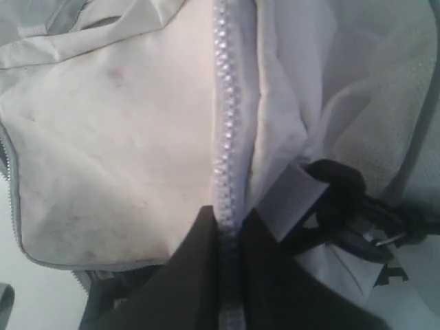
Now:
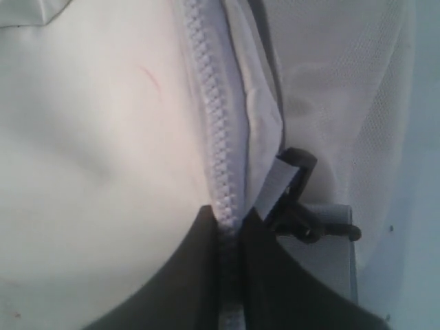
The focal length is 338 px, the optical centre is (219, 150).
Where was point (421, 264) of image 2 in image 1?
out of view
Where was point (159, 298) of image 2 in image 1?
on the gripper
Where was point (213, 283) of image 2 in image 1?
on the gripper
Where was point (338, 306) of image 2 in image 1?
on the gripper
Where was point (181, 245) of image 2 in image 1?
on the gripper
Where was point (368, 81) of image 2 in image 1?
out of view
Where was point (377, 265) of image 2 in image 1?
out of view
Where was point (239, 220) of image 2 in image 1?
on the gripper
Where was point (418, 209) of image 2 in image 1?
out of view
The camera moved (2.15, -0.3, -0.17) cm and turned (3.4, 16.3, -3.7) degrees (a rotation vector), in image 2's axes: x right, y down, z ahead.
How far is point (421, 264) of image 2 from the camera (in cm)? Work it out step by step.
Same point in image 1: out of view, so can't triangulate
Estimated depth: about 21.6 cm
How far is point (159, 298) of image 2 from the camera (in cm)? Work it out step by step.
Same point in image 1: it moves with the camera, so can't triangulate
Estimated depth: about 6.8 cm
